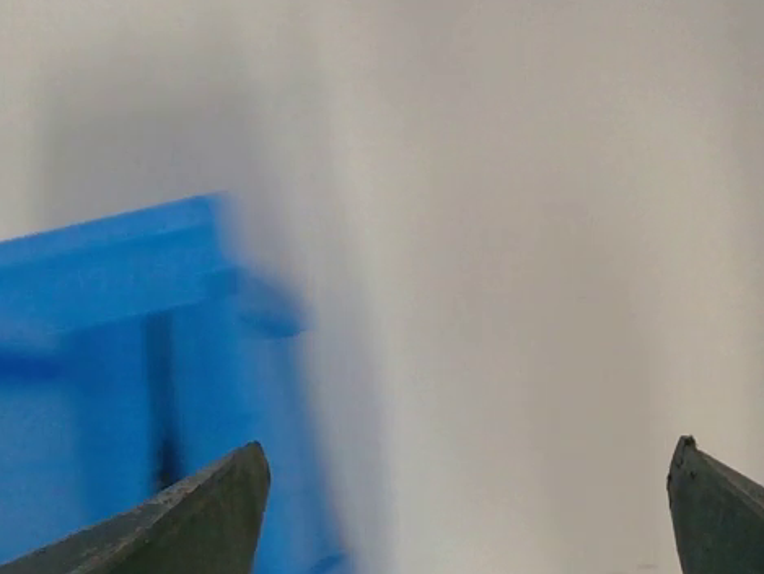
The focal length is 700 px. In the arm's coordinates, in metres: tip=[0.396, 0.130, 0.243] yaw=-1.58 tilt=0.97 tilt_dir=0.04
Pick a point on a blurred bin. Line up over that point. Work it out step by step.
Blurred bin: at (56, 398)
Where the gripper would land: (498, 446)
Offset right in the image ≈ -0.227 m
Offset up in the image ≈ 0.024 m
Image right, in the arm's axes = (cos(yaw), sin(yaw)) = (cos(-1.58), sin(-1.58)) = (-0.009, -1.000)
Image up, in the arm's axes = (-sin(yaw), cos(yaw)) = (1.000, -0.009)
Move = offset right × image right + offset up × image up = -0.227 × (-0.009, -1.000) + 0.024 × (1.000, -0.009) = (0.026, 0.227) m
Goal = tip + move = (0.396, 0.130) + (0.026, 0.227) = (0.422, 0.357) m
Distance to move = √(0.026² + 0.227²) = 0.228 m
Lined up before the move (within 0.02 m)? 0.228 ≥ 0.02, so no
